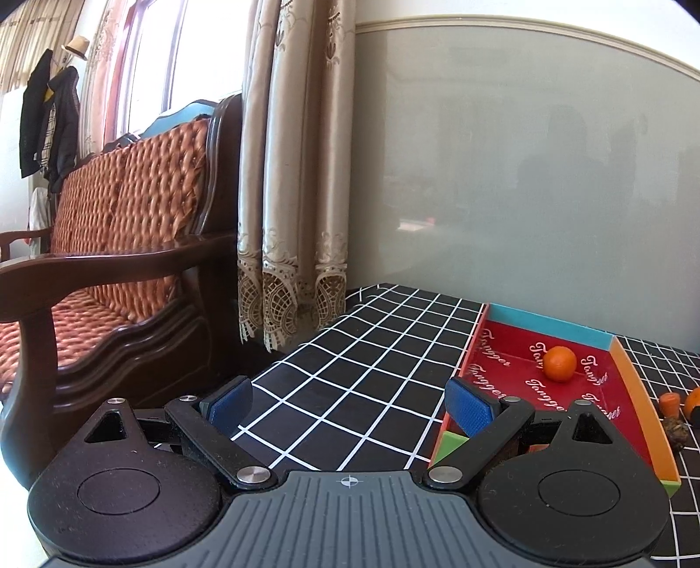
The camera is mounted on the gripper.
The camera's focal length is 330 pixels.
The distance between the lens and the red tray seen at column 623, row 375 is 8.7 in.
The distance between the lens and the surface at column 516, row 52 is 15.1 in.
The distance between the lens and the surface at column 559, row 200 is 17.2 in.
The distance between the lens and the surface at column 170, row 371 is 21.6 in.
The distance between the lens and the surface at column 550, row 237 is 18.2 in.
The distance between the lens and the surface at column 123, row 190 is 29.8 in.
